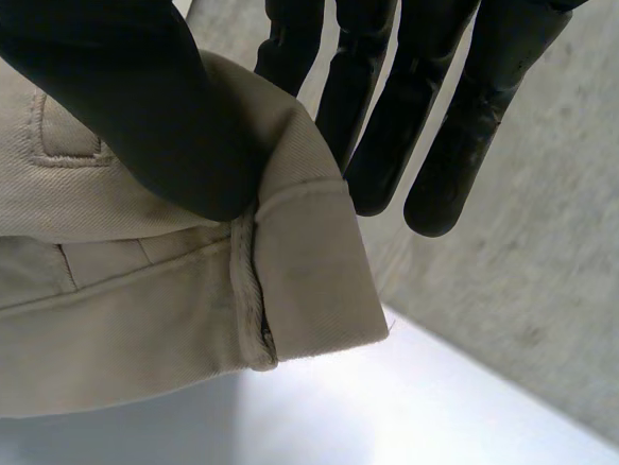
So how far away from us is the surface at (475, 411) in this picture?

17.8 in.

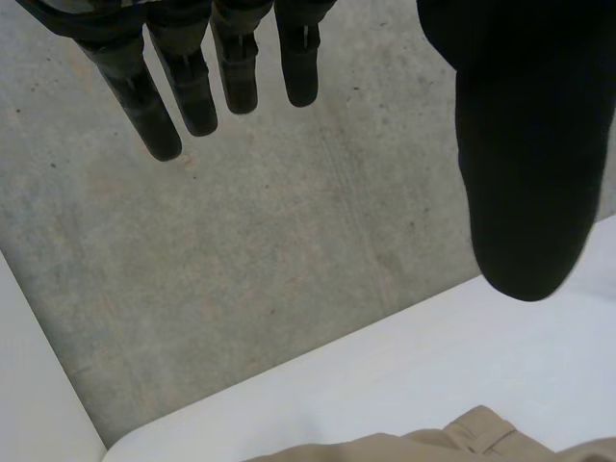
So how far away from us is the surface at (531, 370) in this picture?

18.5 in.

